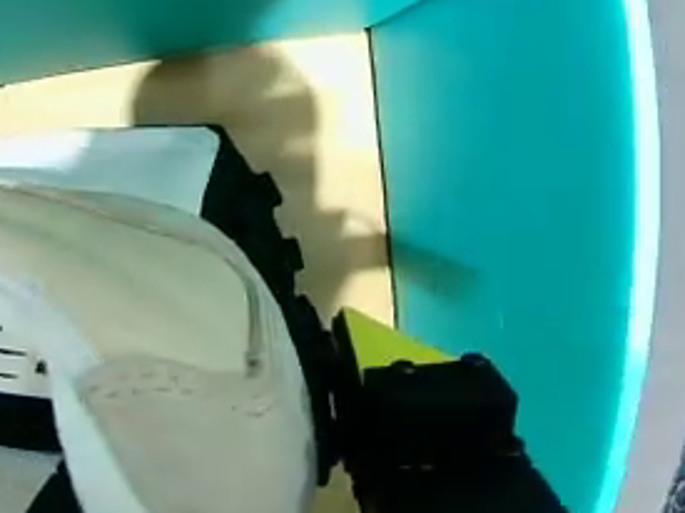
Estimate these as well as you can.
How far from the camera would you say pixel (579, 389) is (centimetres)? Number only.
12.0
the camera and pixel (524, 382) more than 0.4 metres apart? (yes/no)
no
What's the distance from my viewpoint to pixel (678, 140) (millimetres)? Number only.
287
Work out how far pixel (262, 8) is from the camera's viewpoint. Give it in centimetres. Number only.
12.5
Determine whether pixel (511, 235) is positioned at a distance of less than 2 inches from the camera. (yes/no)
no
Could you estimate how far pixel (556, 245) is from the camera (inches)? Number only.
4.7
